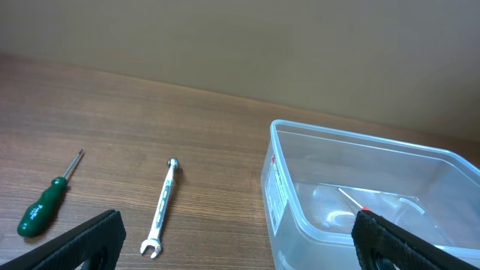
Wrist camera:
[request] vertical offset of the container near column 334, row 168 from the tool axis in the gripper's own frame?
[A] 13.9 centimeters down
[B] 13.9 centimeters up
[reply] [A] 13.9 centimeters down
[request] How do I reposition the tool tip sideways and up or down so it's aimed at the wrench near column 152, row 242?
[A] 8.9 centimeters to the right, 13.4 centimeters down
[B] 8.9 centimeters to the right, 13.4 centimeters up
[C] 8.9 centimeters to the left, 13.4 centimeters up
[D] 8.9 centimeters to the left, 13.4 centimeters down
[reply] [D] 8.9 centimeters to the left, 13.4 centimeters down
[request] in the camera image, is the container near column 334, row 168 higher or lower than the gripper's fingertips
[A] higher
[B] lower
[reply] [A] higher
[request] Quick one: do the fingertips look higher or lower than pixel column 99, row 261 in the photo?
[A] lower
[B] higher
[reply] [B] higher
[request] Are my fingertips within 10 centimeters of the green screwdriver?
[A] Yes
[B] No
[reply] [B] No
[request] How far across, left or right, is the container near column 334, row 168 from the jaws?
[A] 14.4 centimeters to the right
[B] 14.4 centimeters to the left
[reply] [A] 14.4 centimeters to the right
